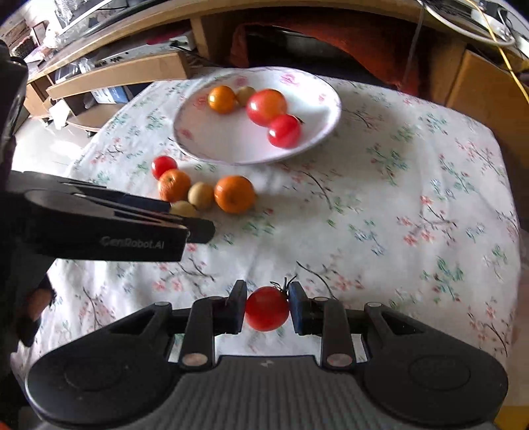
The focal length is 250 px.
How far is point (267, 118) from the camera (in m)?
0.232
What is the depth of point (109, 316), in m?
0.184
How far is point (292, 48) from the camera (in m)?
0.355
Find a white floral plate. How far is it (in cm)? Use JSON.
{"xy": [214, 138], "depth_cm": 25.7}
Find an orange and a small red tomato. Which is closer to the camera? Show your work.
Orange: at (234, 192), depth ≈ 19.8 cm
Small red tomato: at (267, 305), depth ≈ 12.9 cm
Compare the depths: 12.9 < 19.8
Closer: small red tomato
